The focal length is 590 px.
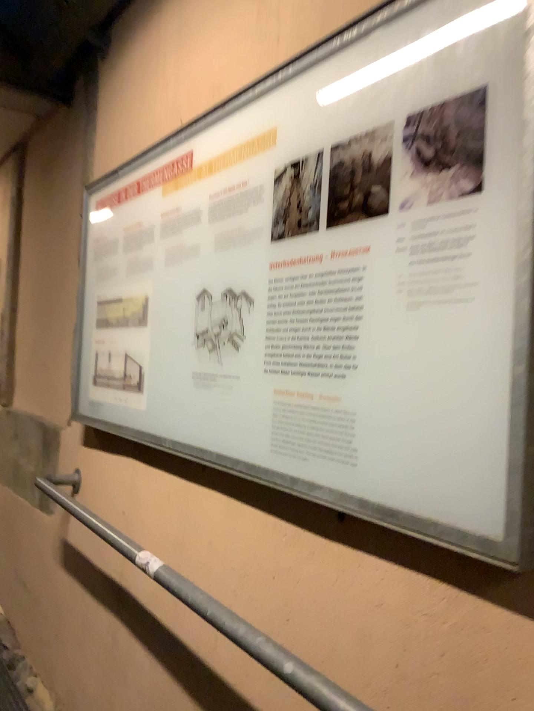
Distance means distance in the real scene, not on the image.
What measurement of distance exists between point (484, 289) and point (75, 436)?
2067 mm

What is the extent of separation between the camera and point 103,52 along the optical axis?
239 cm

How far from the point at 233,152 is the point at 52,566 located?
1.99m

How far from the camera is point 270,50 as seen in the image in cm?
141

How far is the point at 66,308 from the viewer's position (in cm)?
281

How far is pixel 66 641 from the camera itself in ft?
7.48

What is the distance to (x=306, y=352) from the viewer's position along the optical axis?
1.16m

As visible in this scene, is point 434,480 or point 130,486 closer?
point 434,480

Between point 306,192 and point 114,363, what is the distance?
1092 mm

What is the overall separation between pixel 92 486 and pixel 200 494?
0.91m

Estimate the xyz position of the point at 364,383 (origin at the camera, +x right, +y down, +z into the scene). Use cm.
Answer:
(17, 6, 102)

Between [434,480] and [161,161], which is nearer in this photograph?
[434,480]

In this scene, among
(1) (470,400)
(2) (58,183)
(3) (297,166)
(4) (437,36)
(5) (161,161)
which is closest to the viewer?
(1) (470,400)

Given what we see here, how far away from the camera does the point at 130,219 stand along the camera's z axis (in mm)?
2018

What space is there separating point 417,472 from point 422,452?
0.03m

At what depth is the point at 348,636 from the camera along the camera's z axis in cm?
103

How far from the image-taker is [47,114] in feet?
9.90

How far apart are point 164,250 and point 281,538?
95 centimetres

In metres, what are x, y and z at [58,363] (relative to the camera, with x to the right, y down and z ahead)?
(-1.03, 0.08, 2.93)

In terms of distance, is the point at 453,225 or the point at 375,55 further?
the point at 375,55

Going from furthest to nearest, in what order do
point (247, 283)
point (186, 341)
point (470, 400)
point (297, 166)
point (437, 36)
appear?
point (186, 341) > point (247, 283) > point (297, 166) > point (437, 36) > point (470, 400)

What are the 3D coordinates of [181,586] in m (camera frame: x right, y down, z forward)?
(-0.18, 0.51, 1.25)

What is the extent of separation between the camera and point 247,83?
1.54 meters
